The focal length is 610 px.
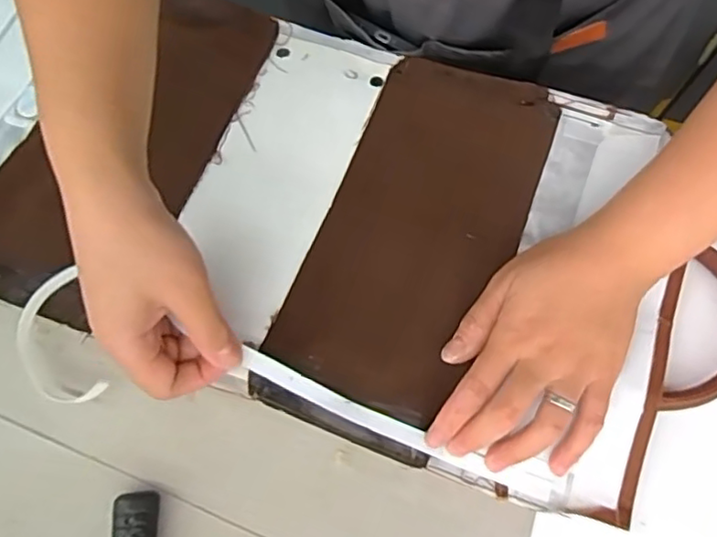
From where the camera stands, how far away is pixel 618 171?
1.180ft

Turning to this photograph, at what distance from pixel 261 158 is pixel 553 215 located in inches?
7.67

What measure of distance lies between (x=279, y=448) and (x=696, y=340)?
0.797 feet

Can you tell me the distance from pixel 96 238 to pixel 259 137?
0.507 ft

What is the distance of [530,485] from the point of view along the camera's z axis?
32.5 centimetres

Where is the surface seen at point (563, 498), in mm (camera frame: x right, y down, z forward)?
(108, 119, 320)

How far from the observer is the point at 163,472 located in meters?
0.352

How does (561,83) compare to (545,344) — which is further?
(561,83)

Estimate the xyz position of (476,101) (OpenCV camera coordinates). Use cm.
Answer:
(7.8, -11.1, 39.0)

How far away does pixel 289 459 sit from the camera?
13.59 inches

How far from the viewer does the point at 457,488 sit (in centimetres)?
32.8

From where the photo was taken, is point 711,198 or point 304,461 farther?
point 304,461

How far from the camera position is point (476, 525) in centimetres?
32.1

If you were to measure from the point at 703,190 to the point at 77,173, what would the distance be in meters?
0.293

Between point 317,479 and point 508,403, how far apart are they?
0.112 metres

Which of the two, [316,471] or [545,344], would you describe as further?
[316,471]

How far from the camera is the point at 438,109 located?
1.296 feet

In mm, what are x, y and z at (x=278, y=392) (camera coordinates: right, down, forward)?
(-43, 67, 351)

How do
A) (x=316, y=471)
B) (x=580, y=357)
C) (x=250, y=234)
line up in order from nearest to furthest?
1. (x=580, y=357)
2. (x=316, y=471)
3. (x=250, y=234)

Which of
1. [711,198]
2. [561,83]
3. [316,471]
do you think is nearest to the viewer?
[711,198]

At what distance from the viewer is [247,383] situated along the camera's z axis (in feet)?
1.163

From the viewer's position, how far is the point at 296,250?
384 mm

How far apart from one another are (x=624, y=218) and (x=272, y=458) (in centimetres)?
22.7
